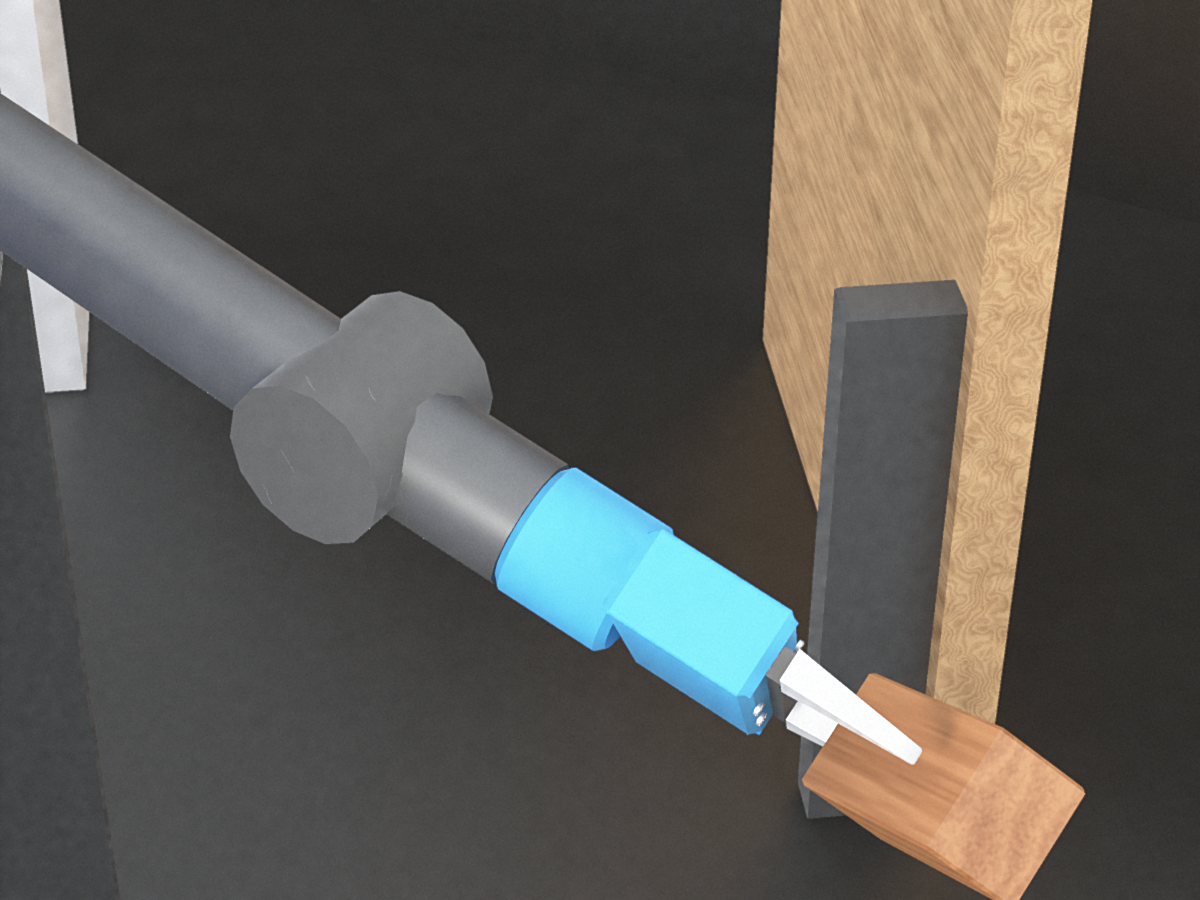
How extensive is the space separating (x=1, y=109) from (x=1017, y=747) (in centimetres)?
42.4

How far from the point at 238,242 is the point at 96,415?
37.2cm

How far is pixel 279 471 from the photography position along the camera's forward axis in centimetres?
88.1

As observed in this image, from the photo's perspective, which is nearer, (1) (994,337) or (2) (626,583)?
(2) (626,583)

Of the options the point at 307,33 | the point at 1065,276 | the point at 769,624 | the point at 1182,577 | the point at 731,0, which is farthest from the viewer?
the point at 307,33

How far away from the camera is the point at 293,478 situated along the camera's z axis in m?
0.878

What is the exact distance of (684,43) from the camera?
340.3cm

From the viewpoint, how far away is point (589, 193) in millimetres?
3216

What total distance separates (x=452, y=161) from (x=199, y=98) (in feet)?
1.223

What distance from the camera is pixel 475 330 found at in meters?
2.974

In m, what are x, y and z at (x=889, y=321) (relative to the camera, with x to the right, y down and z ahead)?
(0.226, -0.100, 2.026)

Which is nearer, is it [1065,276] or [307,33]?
[1065,276]

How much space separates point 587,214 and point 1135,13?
695 millimetres

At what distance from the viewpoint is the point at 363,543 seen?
266.2 cm

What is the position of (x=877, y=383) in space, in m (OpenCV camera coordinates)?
(0.220, -0.053, 2.060)

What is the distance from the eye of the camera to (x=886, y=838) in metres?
0.872

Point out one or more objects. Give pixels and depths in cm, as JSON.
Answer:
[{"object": "block", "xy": [950, 791], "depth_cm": 81.2}]

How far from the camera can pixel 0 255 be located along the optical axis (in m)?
1.506
